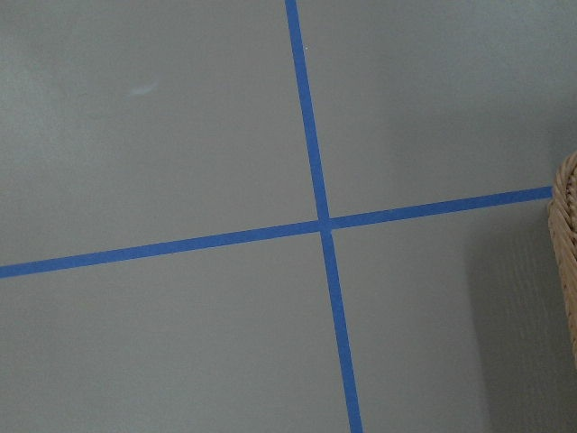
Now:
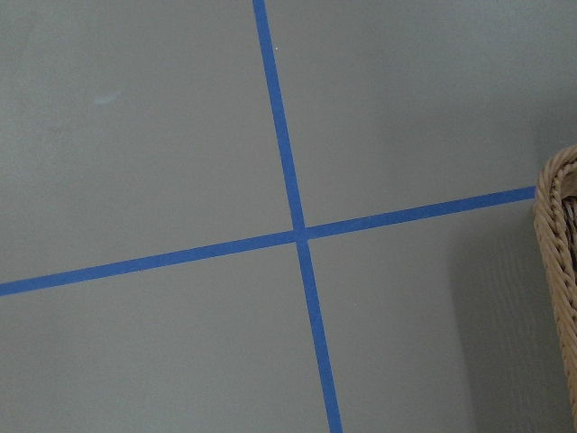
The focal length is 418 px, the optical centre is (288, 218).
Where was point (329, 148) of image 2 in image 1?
[354, 143]
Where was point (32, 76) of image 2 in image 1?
[74, 65]
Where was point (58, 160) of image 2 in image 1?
[95, 145]
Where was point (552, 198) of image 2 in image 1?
[568, 194]
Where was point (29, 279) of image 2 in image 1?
[62, 258]
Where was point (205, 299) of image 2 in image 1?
[231, 283]
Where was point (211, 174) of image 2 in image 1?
[241, 164]
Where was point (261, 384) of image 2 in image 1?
[282, 367]
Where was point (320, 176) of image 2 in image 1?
[345, 170]
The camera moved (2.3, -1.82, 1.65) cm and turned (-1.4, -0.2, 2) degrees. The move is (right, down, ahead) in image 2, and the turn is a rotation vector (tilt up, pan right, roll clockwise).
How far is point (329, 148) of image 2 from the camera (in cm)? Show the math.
In image 1: (354, 143)
Lens distortion: small
Corrected for the turn = (354, 143) rotated by (1.4, 0.2, -2) degrees = (353, 130)
Disparity in x = 353 - 329 = 24 px
Pixels from centre = 353 - 288 = 65 px
Depth = (focal length × move right - pixels from centre × move ahead) / disparity = (418 × 2.3 - 65 × 1.65) / 24 = (961.4 - 107.25) / 24 = 854.15 / 24 = 35.6 cm
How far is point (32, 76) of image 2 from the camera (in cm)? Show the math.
In image 1: (74, 65)
Lens distortion: small
Corrected for the turn = (74, 65) rotated by (1.4, 0.2, -2) degrees = (68, 61)
Disparity in x = 68 - 32 = 36 px
Pixels from centre = 68 - 288 = -220 px
Depth = (focal length × move right - pixels from centre × move ahead) / disparity = (418 × 2.3 - (-220) × 1.65) / 36 = (961.4 - (-363)) / 36 = 1324.4 / 36 = 36.8 cm
